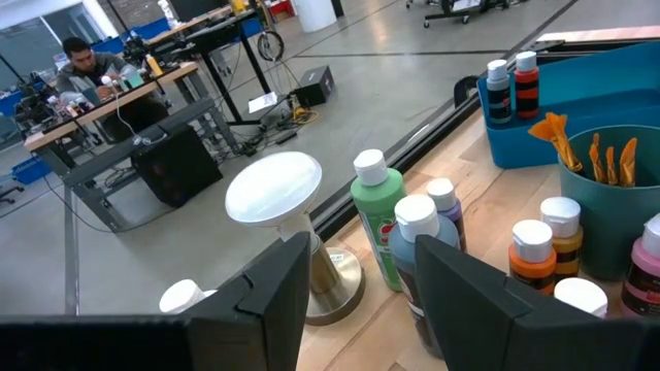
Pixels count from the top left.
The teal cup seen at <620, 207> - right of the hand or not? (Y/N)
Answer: Y
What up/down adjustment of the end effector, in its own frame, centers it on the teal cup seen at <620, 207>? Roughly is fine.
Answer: Down 4 centimeters
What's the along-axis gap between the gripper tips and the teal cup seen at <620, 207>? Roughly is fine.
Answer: About 13 centimeters
